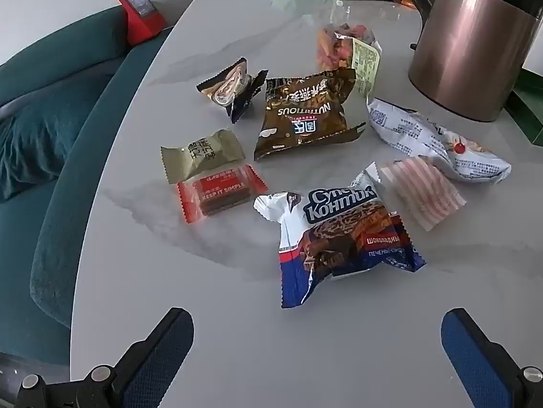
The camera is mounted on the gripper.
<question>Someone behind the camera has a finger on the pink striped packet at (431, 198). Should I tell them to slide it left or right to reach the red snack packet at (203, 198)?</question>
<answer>left</answer>
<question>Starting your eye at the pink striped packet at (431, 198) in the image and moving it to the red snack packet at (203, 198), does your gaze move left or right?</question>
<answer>left</answer>
